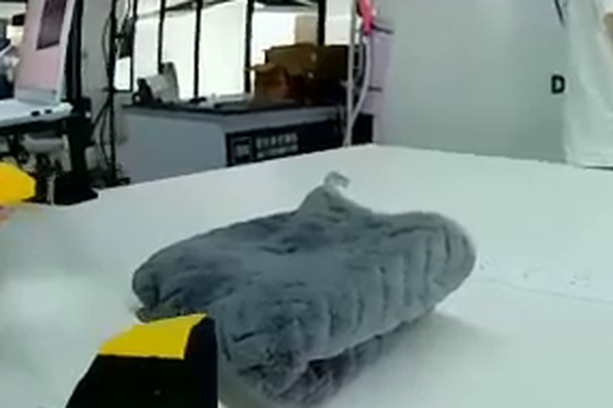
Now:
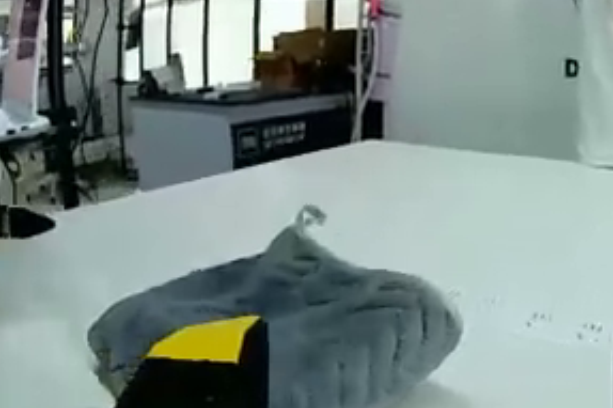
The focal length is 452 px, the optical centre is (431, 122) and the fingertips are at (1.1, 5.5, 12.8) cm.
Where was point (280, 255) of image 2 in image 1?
[314, 207]
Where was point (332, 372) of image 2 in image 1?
[375, 274]
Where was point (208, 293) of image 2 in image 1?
[253, 237]
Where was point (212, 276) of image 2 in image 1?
[252, 226]
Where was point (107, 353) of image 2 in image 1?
[156, 289]
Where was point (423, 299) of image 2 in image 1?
[445, 226]
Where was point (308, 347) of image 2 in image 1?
[352, 258]
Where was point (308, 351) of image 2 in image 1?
[353, 260]
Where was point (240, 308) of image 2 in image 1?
[287, 245]
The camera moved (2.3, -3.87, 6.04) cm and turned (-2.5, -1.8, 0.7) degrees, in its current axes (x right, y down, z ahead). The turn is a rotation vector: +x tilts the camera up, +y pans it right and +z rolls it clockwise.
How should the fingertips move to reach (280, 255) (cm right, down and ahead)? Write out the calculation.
Same point in image 1: (314, 207)
Lens distortion: too large to triangulate
Depth by eye: about 29.0 cm
Right of the camera: about -10.4 cm
Down from the camera: about 9.1 cm
Offset = (right, down, depth) - fingertips = (-10.4, 9.1, 29.0) - (1.1, 5.5, 12.8) = (-11.5, 3.6, 16.2) cm
Is that point where the fingertips would close? no
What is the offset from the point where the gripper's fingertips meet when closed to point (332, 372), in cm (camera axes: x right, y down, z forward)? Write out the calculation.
Same point in image 1: (375, 274)
Lens distortion: too large to triangulate
Depth by eye: about 17.3 cm
Right of the camera: about -4.4 cm
Down from the camera: about 11.0 cm
Offset = (right, down, depth) - fingertips = (-4.4, 11.0, 17.3) - (1.1, 5.5, 12.8) = (-5.5, 5.5, 4.5) cm
Is that point where the fingertips would close? no
